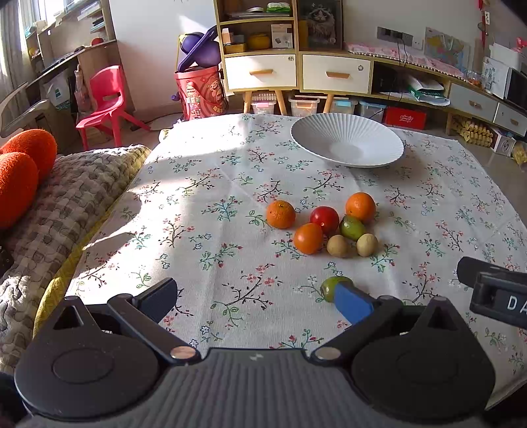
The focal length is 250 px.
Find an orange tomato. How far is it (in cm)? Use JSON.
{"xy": [308, 239], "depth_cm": 27.0}
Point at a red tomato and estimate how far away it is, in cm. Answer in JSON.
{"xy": [326, 217], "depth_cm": 28.4}
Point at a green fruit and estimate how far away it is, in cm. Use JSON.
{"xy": [352, 227], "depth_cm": 27.8}
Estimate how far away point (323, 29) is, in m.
1.023
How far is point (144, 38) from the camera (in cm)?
112.4
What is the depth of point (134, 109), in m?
1.518
